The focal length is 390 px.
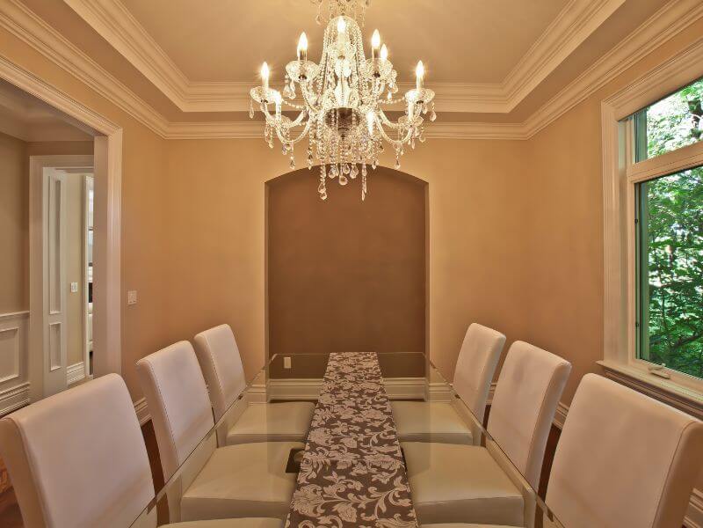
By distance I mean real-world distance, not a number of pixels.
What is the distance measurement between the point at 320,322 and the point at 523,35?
9.50ft

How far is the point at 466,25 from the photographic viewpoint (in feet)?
7.84

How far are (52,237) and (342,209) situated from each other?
282cm

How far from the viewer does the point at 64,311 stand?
13.0 ft

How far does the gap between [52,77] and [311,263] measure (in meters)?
2.42

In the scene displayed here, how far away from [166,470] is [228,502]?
42 cm

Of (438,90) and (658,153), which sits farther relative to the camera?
(438,90)

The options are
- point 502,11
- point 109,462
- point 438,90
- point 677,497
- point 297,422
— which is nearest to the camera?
point 677,497

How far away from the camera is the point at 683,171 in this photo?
2094mm

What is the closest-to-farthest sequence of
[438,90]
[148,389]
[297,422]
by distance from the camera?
1. [148,389]
2. [297,422]
3. [438,90]

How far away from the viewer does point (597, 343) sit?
2621 mm

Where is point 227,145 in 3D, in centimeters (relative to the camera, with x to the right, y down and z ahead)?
(-113, -107, 354)

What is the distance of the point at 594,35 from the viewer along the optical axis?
87.2 inches

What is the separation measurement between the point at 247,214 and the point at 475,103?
2.19m

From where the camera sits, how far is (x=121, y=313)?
287 centimetres

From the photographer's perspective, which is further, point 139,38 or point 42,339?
point 42,339

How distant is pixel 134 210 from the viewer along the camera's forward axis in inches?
120

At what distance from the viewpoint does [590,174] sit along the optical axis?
2701mm

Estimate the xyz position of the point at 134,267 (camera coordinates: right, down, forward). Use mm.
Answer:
(-1704, 24, 3066)

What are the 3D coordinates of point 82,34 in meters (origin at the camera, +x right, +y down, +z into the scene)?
(-1.51, -1.28, 2.18)

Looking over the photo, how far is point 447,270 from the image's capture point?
3.56 m

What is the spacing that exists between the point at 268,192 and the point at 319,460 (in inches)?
116

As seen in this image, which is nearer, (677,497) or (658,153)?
(677,497)
